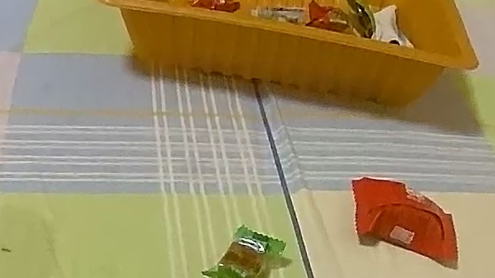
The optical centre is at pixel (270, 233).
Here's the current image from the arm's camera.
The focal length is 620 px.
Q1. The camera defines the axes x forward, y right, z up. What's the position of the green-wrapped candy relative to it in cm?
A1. (32.4, -0.2, -3.5)

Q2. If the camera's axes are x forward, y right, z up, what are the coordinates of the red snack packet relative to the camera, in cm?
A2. (35.8, 9.0, -1.4)

